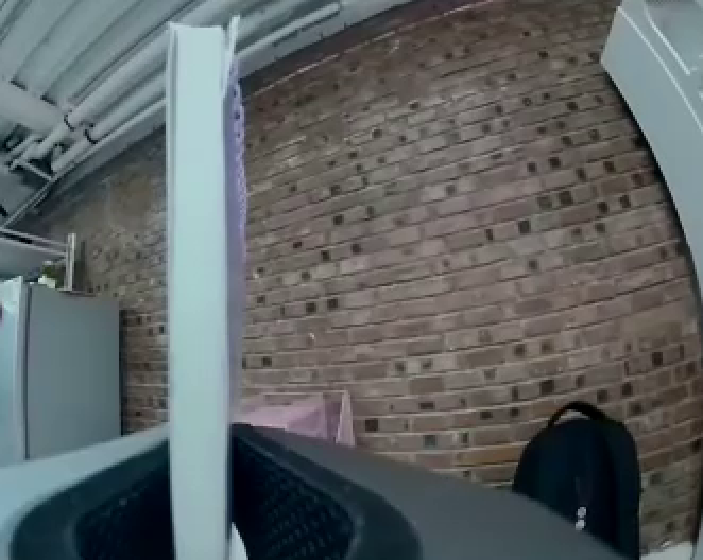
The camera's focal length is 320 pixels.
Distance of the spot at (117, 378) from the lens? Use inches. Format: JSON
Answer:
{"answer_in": 48.5}
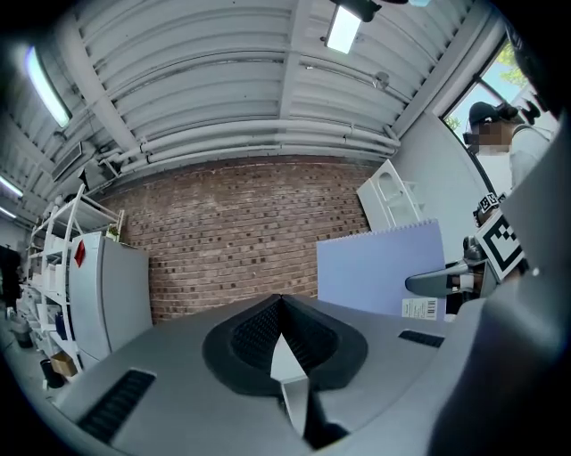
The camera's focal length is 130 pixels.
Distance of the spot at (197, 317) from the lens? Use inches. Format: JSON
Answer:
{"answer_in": 2.5}
